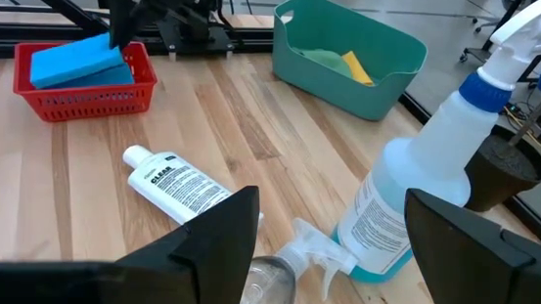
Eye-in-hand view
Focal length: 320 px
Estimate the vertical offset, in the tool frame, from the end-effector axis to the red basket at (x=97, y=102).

down: 1.4 inches

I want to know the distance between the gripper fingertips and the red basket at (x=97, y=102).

16.7 inches

